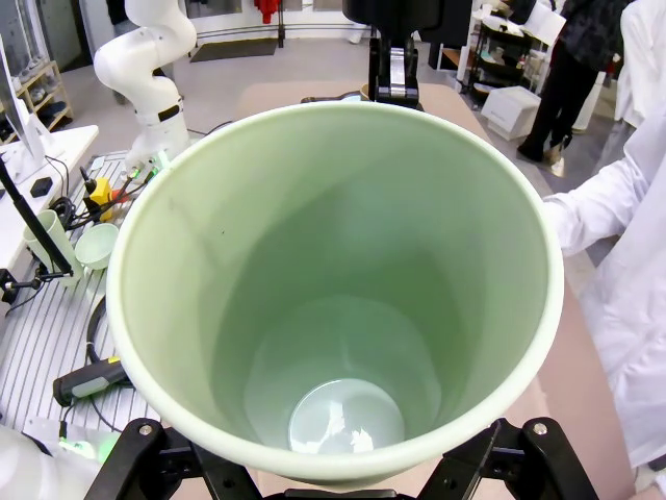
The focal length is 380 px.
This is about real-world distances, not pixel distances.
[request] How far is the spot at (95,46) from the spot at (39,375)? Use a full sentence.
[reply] distance from the spot at (95,46) to the spot at (39,375) is roughly 4.24 meters
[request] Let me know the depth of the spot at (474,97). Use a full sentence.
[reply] From the lens, the spot at (474,97) is about 2.85 meters away.
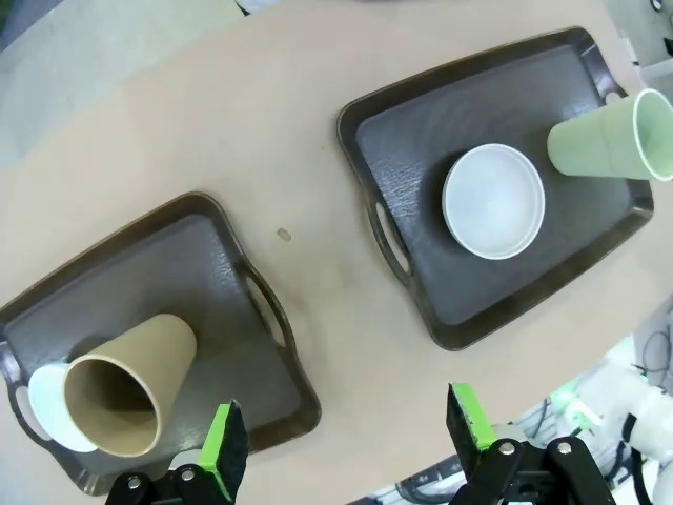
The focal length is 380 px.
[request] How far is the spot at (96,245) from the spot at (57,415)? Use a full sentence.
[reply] distance from the spot at (96,245) to the spot at (57,415) is roughly 0.21 meters
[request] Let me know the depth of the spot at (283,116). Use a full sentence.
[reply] From the lens, the spot at (283,116) is about 0.37 meters away.
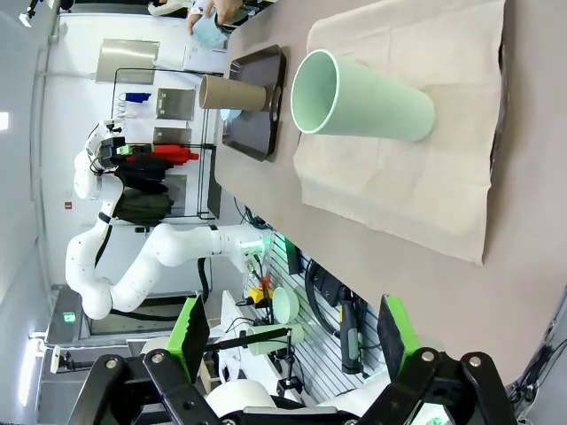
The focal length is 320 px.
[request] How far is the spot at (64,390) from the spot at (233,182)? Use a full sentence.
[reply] distance from the spot at (64,390) to the spot at (233,182) is roughly 3.13 meters
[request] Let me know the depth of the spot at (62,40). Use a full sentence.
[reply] From the lens, the spot at (62,40) is about 3.00 meters away.
